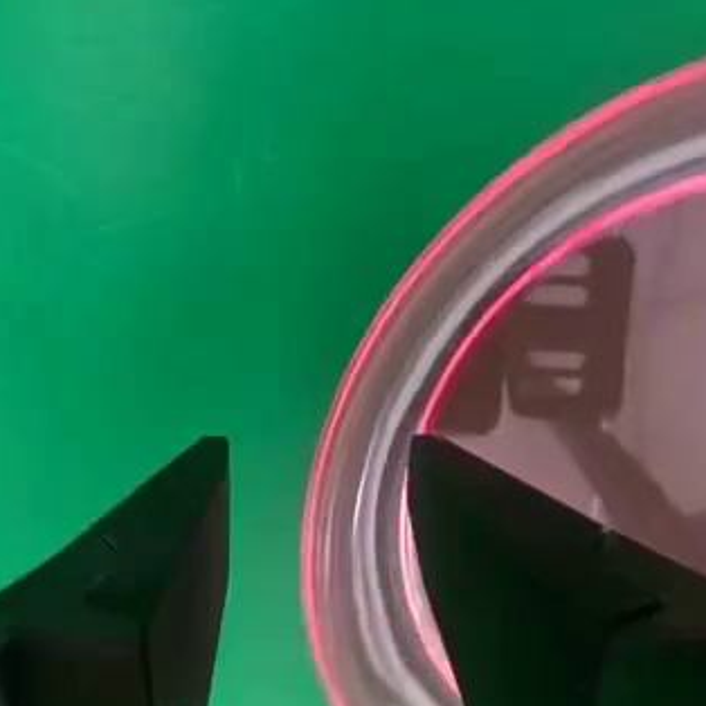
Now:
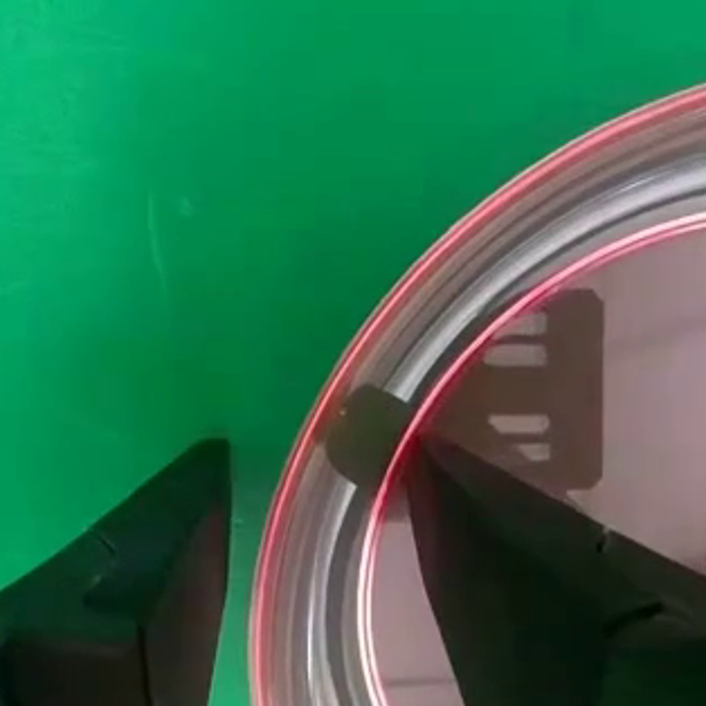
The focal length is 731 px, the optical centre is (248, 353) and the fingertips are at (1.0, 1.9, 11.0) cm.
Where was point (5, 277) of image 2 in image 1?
[108, 216]
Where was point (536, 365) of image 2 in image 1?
[574, 305]
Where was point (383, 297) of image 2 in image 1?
[424, 249]
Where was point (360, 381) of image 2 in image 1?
[402, 326]
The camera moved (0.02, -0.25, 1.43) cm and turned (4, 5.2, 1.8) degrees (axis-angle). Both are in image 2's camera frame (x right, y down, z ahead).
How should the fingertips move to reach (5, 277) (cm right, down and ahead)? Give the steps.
In image 1: (108, 216)
Lens distortion: small
Without the rotation = (108, 216) rotated by (-4, -5.2, -1.8) degrees = (36, 271)
Shift in x = 36 - 5 = 31 px
Pixels from centre = 36 - 248 = -212 px
Depth = (focal length * move right - pixels from centre * move ahead) / shift = (731 * 0.02 - (-212) * 1.43) / 31 = (14.62 - (-303.16)) / 31 = 317.78 / 31 = 10.3 cm
Right of the camera = (x - centre x) * depth / focal length = (5 - 248) * 10.3 / 731 = -3.4 cm
Down from the camera = (y - centre y) * depth / focal length = (277 - 353) * 10.3 / 731 = -1.1 cm
From the fingertips = (right, down, depth) - fingertips = (-3.4, -1.1, 10.3) - (1.0, 1.9, 11.0) = (-4.4, -3.0, -0.7) cm
Between the fingers? no
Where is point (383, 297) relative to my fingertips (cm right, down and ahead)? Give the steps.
In image 1: (424, 249)
Lens distortion: too large to triangulate
Estimated depth ≈ 10.7 cm
Right of the camera = (x - centre x) * depth / focal length = (383 - 248) * 10.7 / 731 = 2.0 cm
Down from the camera = (y - centre y) * depth / focal length = (297 - 353) * 10.7 / 731 = -0.8 cm
From the fingertips = (right, down, depth) - fingertips = (2.0, -0.8, 10.7) - (1.0, 1.9, 11.0) = (1.0, -2.7, -0.3) cm
Between the fingers? no
